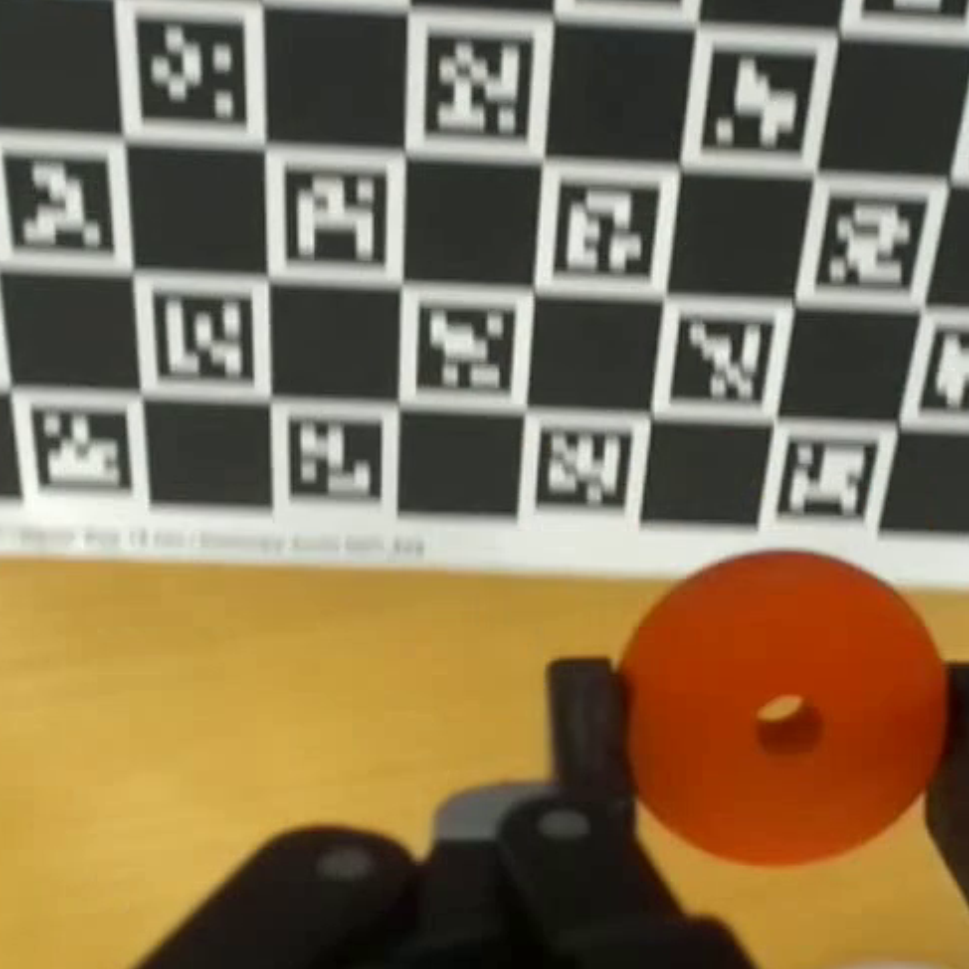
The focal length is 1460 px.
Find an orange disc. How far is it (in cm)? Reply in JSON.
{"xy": [780, 669], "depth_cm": 15.7}
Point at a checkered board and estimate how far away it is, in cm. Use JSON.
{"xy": [552, 201], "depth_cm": 21.4}
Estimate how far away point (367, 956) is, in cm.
11.1
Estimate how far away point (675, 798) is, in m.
0.162
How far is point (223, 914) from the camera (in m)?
0.112
